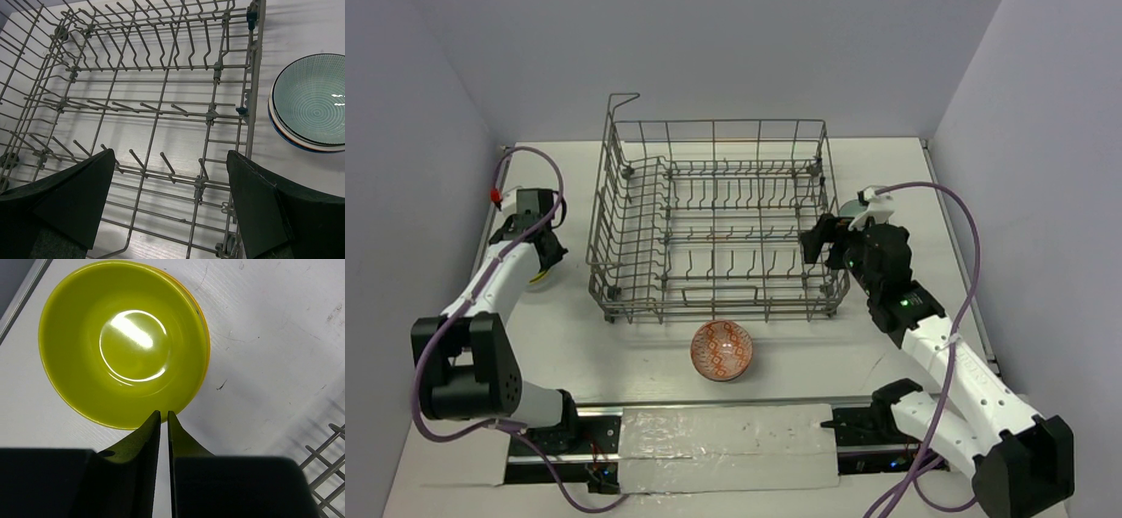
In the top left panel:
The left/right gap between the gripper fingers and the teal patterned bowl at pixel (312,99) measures 18.2 centimetres right.
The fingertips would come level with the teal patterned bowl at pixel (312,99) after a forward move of 12.4 centimetres.
